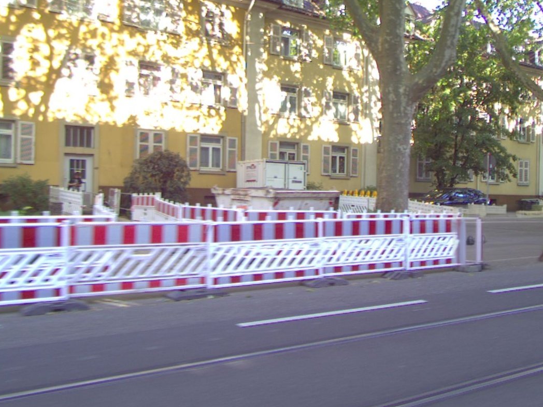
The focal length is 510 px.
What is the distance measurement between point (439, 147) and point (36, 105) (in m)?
21.1

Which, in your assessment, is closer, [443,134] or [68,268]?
[68,268]

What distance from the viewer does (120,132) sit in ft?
70.3

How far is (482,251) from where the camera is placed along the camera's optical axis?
11062 mm

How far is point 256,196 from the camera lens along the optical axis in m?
12.1

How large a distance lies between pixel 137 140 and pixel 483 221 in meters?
15.2

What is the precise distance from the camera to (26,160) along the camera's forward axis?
1945cm

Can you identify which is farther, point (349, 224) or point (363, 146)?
point (363, 146)

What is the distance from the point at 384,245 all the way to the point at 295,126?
1644cm

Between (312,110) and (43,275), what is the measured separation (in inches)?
846

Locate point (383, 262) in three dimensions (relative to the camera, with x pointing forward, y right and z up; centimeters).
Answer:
(961, 206, -104)

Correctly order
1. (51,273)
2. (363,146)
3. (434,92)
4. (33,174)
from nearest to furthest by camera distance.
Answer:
(51,273) < (33,174) < (363,146) < (434,92)

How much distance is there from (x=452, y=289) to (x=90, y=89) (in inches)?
680

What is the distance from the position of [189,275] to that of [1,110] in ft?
49.9

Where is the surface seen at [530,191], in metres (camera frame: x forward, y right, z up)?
(38.68, 19.09, 0.88)

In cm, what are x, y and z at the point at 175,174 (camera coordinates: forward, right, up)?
(2023, -387, 111)

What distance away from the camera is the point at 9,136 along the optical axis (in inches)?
759

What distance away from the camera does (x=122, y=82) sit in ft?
69.9

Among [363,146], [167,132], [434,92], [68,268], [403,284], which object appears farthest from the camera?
[434,92]

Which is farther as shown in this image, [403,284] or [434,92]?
[434,92]

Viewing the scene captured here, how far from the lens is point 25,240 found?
20.2ft

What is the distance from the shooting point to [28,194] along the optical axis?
17052mm

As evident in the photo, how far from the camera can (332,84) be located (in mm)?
28168
